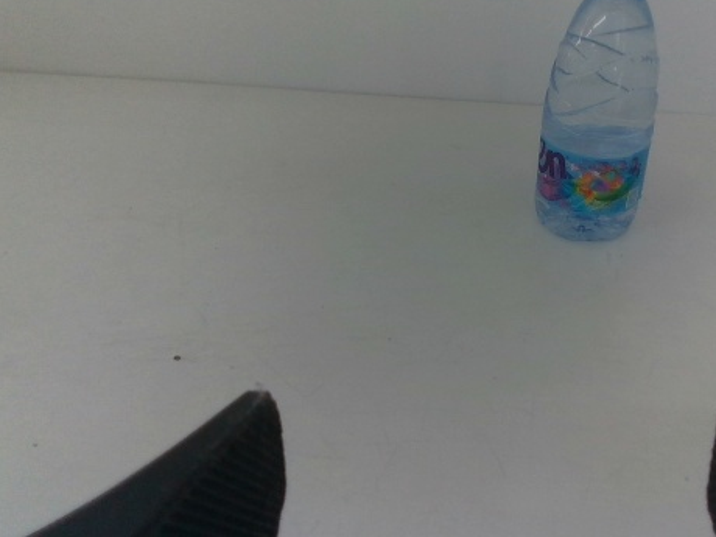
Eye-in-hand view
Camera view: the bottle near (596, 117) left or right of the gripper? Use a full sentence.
Relative to the end effector, the bottle near (596, 117) falls on the right.

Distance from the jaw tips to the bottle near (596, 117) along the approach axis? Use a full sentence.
The forward offset of the bottle near (596, 117) from the gripper's fingertips along the approach axis is 29.6 cm.

